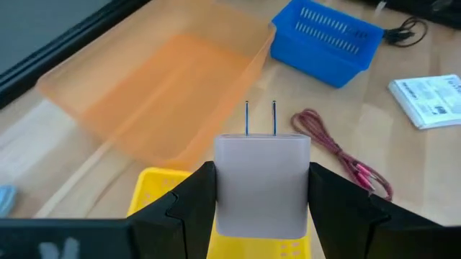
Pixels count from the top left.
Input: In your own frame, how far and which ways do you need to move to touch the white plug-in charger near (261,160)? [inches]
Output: right 0.1, up 0.4 and back 0.3
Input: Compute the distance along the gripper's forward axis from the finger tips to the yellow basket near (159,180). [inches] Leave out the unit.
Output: 3.7
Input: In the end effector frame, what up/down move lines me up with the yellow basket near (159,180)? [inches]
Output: down 2.4
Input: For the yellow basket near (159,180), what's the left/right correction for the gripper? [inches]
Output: left 3.1
